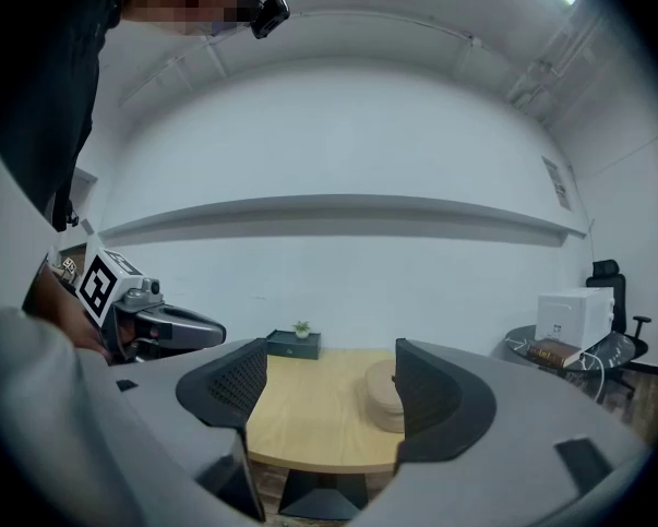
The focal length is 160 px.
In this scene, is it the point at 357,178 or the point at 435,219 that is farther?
the point at 435,219

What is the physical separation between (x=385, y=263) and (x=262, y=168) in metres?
0.770

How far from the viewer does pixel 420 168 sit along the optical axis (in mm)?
644

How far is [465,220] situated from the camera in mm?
762

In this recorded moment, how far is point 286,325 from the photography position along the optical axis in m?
0.826

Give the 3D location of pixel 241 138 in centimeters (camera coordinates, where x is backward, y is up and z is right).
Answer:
(-73.3, 70.6, -50.0)

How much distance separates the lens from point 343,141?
682 millimetres

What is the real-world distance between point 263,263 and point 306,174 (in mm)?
495

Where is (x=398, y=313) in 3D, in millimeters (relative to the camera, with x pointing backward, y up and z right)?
(-784, -258, 353)

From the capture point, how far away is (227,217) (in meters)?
0.853

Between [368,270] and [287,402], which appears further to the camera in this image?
[368,270]

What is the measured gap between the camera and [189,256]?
0.859 meters

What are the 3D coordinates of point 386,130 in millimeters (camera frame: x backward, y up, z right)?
(-668, 675, 291)

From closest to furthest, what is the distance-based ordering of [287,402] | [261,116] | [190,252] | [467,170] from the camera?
[287,402] < [467,170] < [261,116] < [190,252]

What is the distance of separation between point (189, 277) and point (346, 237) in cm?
98.4

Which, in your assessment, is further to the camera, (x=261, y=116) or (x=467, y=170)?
(x=261, y=116)

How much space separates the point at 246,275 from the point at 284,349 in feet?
1.449

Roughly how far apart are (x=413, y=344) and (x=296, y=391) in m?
0.518

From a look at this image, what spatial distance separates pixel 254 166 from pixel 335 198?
44.2 cm

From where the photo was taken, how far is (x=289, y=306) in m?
0.827

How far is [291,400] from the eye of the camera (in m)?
0.389

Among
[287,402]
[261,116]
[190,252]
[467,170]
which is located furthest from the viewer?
[190,252]

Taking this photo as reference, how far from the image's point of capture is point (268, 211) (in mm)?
843
